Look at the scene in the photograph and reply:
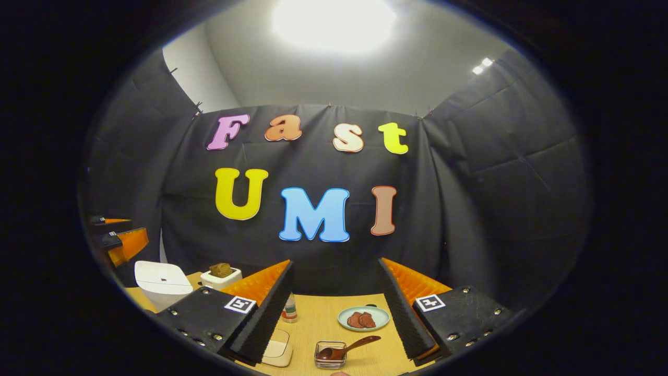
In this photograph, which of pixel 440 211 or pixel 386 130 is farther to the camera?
pixel 386 130

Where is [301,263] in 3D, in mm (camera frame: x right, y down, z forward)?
(-173, 430, 791)

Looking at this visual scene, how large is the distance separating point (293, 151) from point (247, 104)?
2.187 m

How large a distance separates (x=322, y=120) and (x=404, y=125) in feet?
1.963

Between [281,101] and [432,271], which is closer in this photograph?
[432,271]

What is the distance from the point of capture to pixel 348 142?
3.262ft

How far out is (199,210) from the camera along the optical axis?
759mm

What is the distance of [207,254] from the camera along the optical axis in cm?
71.1

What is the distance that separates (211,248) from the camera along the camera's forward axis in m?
0.727

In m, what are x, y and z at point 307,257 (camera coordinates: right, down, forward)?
(-0.145, 0.391, 0.802)

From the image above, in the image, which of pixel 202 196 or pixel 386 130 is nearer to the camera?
pixel 202 196

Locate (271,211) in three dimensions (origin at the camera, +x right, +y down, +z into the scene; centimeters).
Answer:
(-33.7, 12.6, 83.8)

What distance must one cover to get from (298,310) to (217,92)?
2850 mm

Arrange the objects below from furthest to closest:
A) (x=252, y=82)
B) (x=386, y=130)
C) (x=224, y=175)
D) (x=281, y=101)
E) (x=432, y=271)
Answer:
(x=281, y=101) → (x=252, y=82) → (x=386, y=130) → (x=224, y=175) → (x=432, y=271)

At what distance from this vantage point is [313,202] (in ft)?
2.881

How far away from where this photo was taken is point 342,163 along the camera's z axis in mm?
954

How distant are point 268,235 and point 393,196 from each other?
0.736 metres

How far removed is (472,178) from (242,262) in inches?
51.98

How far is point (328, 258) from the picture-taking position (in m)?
0.814

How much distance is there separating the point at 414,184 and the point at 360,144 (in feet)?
1.420

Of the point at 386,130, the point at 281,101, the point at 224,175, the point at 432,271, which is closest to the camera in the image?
the point at 432,271

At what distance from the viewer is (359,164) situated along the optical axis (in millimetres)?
962

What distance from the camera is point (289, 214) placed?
0.844 meters
